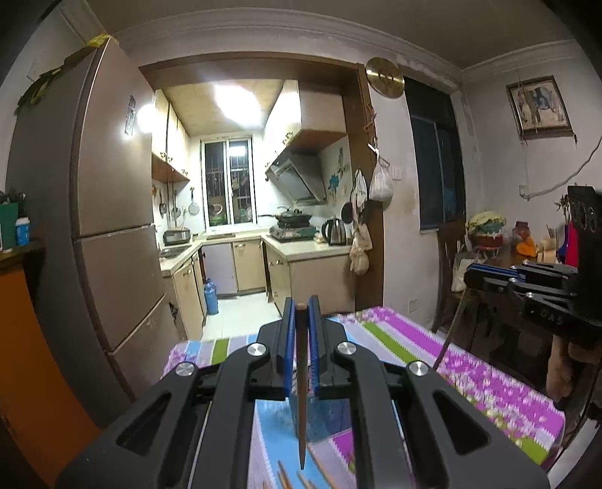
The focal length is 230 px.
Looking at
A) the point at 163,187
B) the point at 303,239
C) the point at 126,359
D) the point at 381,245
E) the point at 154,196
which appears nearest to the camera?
the point at 126,359

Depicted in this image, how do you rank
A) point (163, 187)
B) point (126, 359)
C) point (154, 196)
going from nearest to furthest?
point (126, 359) → point (154, 196) → point (163, 187)

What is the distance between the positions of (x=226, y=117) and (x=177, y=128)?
672 millimetres

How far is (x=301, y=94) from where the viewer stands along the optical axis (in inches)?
55.62

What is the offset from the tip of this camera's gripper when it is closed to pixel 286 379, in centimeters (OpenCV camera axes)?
(-0.5, 0.9, -6.2)

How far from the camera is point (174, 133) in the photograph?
1951mm

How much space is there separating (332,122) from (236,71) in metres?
0.783

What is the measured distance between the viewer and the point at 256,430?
32.3cm

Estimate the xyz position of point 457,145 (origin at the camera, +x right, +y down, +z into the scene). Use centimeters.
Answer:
(151.8, -101.0, 171.2)

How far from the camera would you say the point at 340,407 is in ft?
0.961

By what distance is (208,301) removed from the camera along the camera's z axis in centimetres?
243.7

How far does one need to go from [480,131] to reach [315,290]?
7.339ft

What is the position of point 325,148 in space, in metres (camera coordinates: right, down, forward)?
(0.221, -0.946, 2.039)

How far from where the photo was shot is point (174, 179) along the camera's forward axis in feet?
8.459

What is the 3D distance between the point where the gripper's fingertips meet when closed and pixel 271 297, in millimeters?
2777

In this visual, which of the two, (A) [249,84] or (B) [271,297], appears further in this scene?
(B) [271,297]

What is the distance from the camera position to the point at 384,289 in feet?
4.881

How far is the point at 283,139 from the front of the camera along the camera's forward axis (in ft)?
6.306

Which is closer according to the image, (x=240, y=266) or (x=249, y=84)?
(x=249, y=84)

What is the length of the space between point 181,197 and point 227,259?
1.164 metres

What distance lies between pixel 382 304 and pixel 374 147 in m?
1.051

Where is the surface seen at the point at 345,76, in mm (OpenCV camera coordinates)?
(319, -1257, 1325)

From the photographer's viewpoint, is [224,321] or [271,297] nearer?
[224,321]

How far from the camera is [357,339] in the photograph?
622 millimetres

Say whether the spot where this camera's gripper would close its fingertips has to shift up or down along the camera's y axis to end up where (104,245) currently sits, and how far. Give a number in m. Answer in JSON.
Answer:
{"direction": "up", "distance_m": 0.045}

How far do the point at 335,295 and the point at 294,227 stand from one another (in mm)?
809

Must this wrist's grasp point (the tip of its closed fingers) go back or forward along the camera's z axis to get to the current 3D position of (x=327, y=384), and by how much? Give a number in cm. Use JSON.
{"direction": "back", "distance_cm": 6.6}
